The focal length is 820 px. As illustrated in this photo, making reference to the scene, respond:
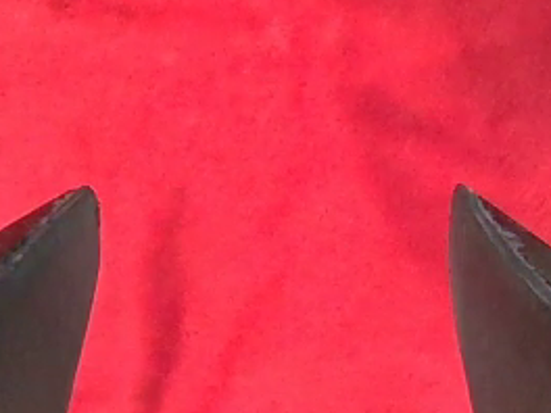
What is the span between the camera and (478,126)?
0.205 m

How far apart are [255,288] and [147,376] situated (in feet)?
0.168

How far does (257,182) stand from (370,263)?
0.127 feet

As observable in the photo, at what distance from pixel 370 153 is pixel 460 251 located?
0.081 meters

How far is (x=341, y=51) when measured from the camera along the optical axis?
0.208 metres

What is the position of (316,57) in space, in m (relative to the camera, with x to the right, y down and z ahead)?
(0.011, -0.039, 0.211)

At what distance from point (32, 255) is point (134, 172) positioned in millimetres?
127

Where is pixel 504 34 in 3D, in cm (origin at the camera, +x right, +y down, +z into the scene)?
(5.6, -4.2, 19.4)

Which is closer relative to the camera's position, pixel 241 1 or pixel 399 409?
pixel 241 1

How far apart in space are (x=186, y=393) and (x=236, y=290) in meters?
0.042

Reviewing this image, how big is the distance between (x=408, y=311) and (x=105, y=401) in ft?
0.348

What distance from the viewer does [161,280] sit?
0.833ft

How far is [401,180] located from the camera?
21.6cm

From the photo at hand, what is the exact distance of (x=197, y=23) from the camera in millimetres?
218

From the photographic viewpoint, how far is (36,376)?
120mm

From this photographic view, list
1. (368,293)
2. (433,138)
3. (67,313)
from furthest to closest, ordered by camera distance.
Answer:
(368,293)
(433,138)
(67,313)

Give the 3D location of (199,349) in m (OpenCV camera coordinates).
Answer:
(-0.023, 0.043, 0.260)

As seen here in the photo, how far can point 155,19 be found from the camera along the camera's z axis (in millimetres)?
221

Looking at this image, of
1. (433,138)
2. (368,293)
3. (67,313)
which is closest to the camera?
(67,313)

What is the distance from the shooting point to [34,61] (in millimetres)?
238

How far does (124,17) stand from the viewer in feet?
0.733

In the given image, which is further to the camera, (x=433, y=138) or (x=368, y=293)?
(x=368, y=293)
